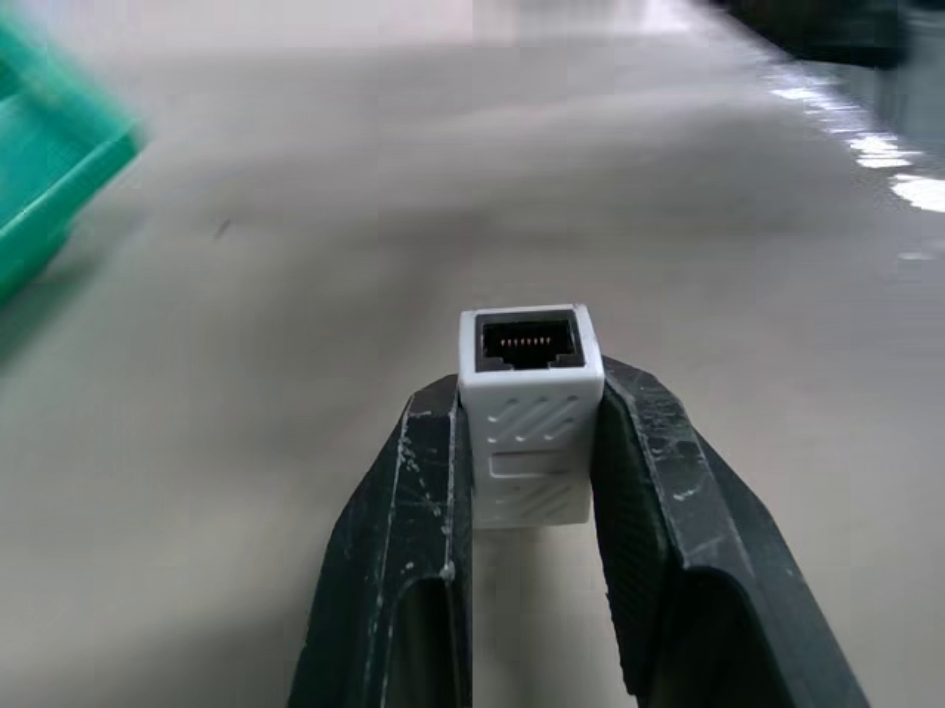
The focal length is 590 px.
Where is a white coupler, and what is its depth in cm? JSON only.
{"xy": [530, 398], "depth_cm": 8.3}
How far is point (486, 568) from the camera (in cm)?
9.3
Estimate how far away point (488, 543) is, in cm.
9.6
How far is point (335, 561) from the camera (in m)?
0.061
